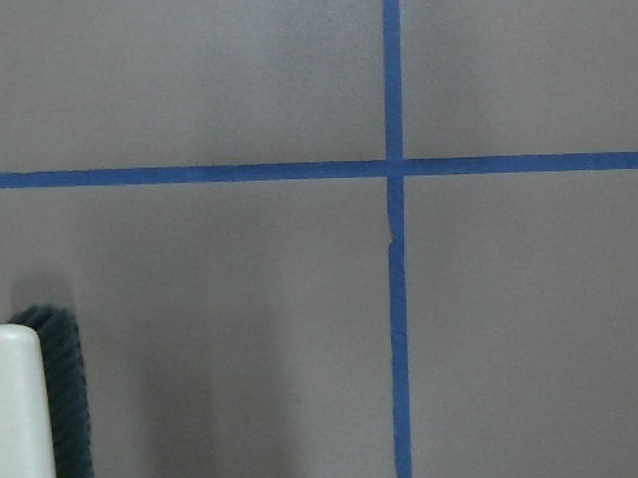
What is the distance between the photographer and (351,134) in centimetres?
36.0

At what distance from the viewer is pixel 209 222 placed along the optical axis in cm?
36.3

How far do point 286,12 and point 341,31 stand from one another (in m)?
0.035

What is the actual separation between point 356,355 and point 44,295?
7.66 inches

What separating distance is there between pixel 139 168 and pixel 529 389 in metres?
0.267

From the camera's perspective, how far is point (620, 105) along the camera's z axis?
35.4cm

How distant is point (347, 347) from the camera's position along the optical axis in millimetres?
359

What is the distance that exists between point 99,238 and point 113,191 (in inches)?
1.18

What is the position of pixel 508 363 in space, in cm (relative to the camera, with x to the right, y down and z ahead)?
(11.1, 7.3, 35.6)

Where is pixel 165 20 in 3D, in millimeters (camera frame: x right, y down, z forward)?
(-93, -133, 364)

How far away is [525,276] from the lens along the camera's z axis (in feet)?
1.167

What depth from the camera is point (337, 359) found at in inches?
14.15

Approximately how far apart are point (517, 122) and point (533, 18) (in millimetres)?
62

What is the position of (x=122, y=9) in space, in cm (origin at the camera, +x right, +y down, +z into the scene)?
(-12.0, -14.0, 36.6)

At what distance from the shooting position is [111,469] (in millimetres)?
364

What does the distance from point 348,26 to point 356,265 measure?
143mm

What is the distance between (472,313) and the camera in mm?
357

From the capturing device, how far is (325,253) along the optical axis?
360 millimetres
